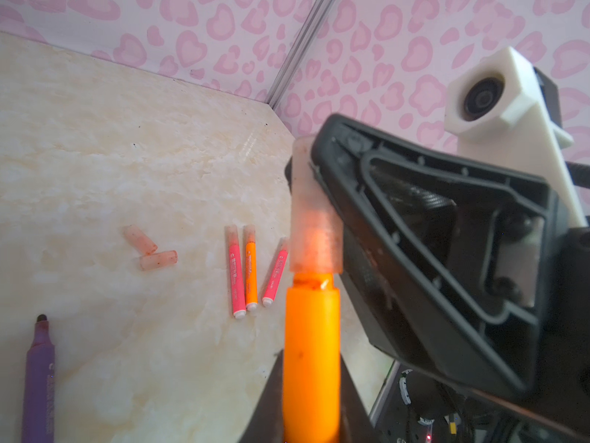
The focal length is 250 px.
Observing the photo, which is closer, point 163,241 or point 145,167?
point 163,241

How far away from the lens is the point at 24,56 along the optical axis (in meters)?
0.377

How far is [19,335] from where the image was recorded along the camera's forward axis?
20.8 cm

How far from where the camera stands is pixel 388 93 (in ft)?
2.087

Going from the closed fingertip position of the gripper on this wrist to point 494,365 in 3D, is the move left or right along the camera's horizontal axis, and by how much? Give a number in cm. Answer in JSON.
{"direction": "right", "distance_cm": 4.6}

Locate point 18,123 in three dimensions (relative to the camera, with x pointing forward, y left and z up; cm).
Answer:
(31.3, 32.9, 11.0)

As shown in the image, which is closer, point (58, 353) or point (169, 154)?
point (58, 353)

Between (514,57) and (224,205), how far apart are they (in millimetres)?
386

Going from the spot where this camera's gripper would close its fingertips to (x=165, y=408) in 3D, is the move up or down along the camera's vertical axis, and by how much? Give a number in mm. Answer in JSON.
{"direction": "down", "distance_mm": 106}

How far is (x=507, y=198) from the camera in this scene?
0.252ft

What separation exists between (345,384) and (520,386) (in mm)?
44

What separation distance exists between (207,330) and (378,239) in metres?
0.277

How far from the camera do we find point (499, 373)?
6.0 centimetres

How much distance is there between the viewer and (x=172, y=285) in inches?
11.65

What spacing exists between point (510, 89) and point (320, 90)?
28.28 inches

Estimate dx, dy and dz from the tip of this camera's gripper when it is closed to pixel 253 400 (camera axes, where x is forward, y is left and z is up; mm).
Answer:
(176, 49, -129)

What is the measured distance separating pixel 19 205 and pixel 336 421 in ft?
1.160

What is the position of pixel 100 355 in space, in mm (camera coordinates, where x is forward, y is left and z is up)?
(227, 170, -110)

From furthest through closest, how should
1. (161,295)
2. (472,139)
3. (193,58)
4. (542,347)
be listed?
(193,58) > (161,295) > (472,139) > (542,347)

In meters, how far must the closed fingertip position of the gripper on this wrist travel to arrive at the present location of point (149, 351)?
0.220

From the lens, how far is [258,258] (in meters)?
0.393

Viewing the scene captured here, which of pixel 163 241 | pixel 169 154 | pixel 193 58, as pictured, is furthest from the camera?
pixel 193 58

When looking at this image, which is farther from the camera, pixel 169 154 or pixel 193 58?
pixel 193 58

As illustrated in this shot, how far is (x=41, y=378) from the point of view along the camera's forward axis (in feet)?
0.630

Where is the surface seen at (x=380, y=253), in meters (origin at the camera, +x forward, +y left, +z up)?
(0.067, -0.023, -0.008)

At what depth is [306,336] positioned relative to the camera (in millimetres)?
62

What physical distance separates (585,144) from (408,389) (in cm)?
54.2
